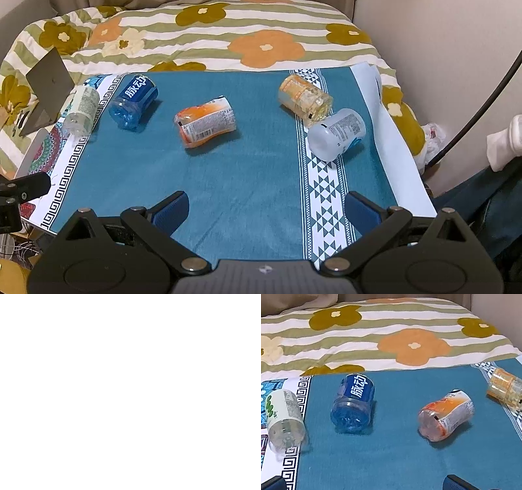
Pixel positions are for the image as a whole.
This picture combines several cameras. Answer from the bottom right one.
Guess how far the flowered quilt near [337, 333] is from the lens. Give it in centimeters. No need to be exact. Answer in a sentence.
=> Relative to the camera, the flowered quilt near [337, 333] sits at a depth of 101 centimeters.
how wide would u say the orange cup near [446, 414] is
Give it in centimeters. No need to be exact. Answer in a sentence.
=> A gripper closing on the orange cup near [446, 414] needs an opening of about 5 centimeters.
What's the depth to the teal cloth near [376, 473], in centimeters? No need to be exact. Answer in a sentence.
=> As far as I can tell, the teal cloth near [376, 473] is 35 centimeters from the camera.
